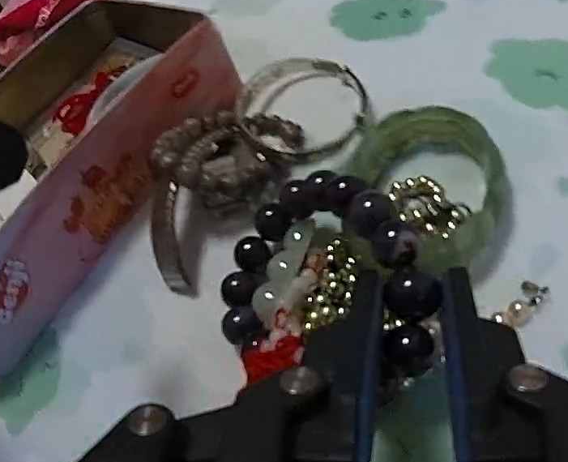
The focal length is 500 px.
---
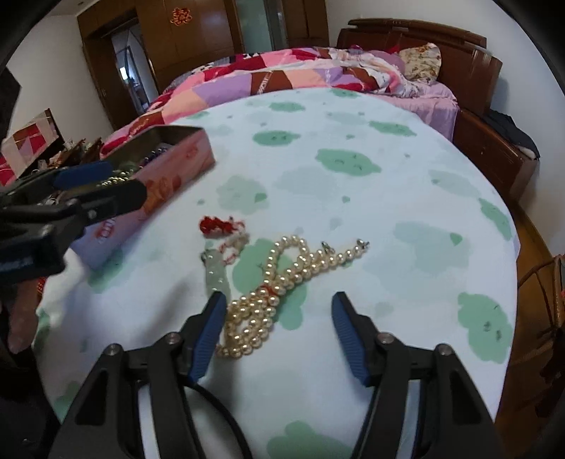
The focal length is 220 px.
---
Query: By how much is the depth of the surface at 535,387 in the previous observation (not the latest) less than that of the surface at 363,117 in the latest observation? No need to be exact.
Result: 204mm
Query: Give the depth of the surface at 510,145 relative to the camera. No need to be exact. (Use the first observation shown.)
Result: 168mm
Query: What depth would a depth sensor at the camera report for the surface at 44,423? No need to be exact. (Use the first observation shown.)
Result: 181mm
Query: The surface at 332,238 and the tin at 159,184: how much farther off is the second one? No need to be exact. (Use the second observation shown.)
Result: 43mm
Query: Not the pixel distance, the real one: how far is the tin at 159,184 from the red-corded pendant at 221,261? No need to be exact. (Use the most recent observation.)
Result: 120mm
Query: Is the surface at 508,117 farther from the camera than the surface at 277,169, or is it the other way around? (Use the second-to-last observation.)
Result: the surface at 277,169
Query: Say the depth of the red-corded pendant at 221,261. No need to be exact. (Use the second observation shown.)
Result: 152mm
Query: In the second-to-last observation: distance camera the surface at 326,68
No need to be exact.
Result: 236mm
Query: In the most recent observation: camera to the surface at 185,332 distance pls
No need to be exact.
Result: 80mm
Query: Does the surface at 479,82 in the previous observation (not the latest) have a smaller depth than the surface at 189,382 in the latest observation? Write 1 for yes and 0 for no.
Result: 0
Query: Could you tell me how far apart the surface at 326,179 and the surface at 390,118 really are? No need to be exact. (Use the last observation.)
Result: 200mm
